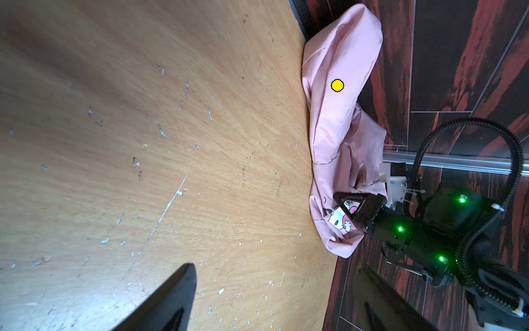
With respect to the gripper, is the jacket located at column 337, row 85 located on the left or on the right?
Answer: right
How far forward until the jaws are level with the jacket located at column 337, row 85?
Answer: around 26.6 cm
